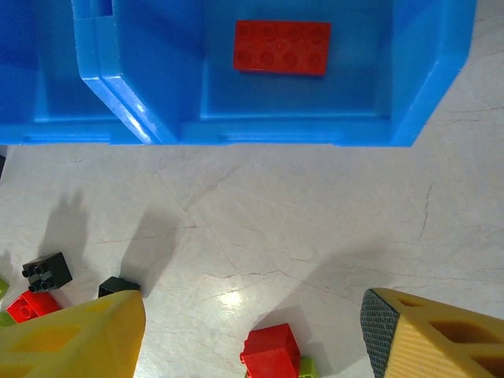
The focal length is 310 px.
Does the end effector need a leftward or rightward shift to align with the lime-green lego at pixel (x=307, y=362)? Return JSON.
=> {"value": "right"}
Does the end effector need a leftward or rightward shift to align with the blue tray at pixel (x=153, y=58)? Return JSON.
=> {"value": "left"}
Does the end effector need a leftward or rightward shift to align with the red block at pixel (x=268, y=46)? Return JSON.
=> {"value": "right"}
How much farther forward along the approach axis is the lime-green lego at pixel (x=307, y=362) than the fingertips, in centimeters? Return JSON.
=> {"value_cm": 10.8}
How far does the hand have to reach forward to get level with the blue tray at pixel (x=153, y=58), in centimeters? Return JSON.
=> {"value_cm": 11.3}
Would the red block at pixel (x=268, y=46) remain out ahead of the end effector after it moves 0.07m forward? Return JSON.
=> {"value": true}
